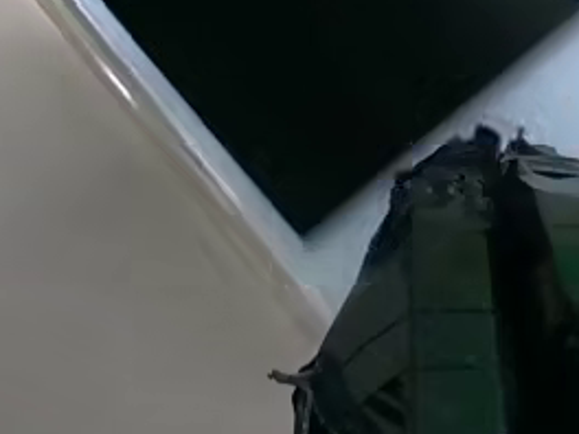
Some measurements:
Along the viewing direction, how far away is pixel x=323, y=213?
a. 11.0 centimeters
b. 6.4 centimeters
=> a
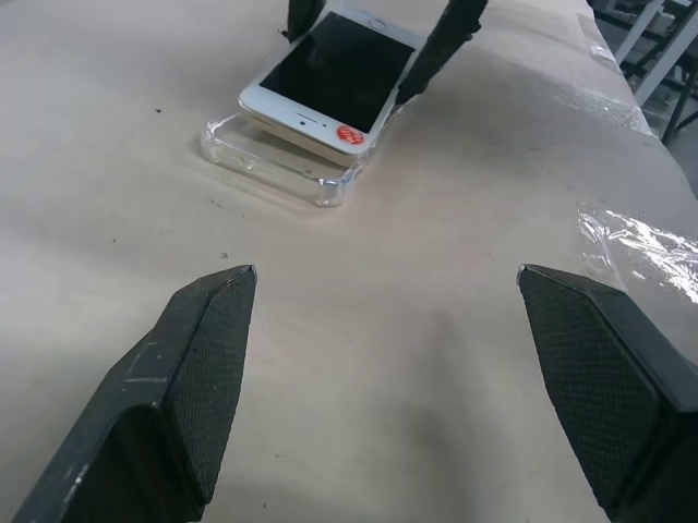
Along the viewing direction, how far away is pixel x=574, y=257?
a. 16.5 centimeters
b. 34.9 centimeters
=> a
